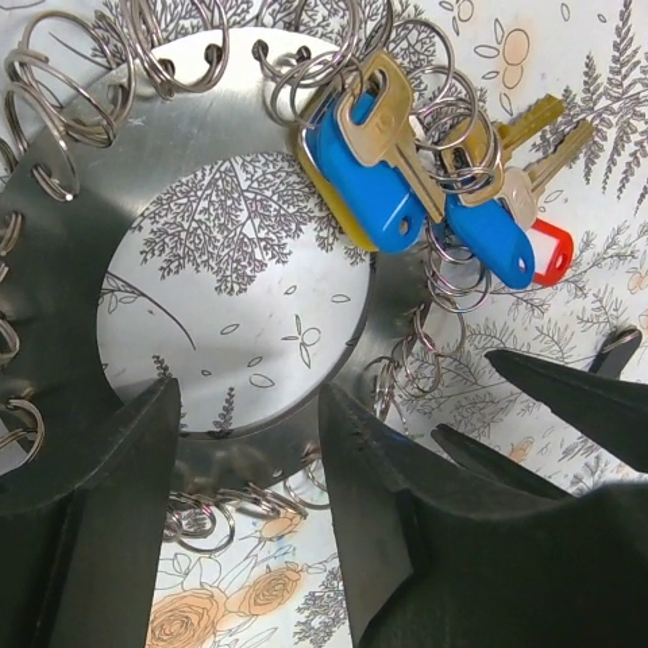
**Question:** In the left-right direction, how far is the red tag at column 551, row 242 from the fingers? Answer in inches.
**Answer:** Looks like 4.5 in right.

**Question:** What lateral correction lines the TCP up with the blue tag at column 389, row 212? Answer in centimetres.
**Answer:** Roughly 3.8 cm right for the blue tag at column 389, row 212.

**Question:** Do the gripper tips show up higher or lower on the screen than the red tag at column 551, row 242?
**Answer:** The gripper tips are lower in the frame.

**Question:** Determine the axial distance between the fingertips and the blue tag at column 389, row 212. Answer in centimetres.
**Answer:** Roughly 3.4 cm.

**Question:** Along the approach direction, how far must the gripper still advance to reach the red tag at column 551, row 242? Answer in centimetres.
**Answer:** The red tag at column 551, row 242 is 7.2 cm ahead.

